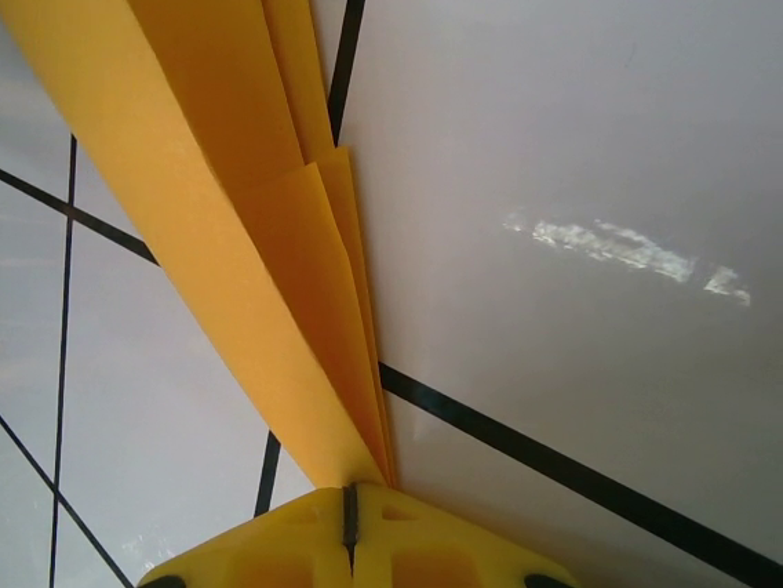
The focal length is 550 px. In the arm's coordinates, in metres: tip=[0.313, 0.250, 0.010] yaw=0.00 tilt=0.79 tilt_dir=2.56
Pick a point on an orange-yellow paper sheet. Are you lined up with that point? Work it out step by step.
Orange-yellow paper sheet: pixel (163, 76)
Where the gripper would land if it went straight down: (367, 511)
Offset right in the picture ~ -0.012 m
Offset up in the picture ~ 0.071 m
Picture right, in the arm's axes = (cos(yaw), sin(yaw)) = (cos(0.00), sin(0.00)) = (1.000, 0.000)
Picture up, in the arm's axes = (-sin(yaw), cos(yaw)) = (0.000, 1.000)
Move = offset right * picture right + offset up * picture up = -0.012 * (1.000, 0.000) + 0.071 * (0.000, 1.000) = (-0.012, 0.071) m
New position = tip + move = (0.313, 0.250) + (-0.012, 0.071) = (0.301, 0.321) m
Distance to move = sqrt((-0.012)**2 + 0.071**2) = 0.072 m
Lined up (within 0.02 m)? 0.072 >= 0.02, so no
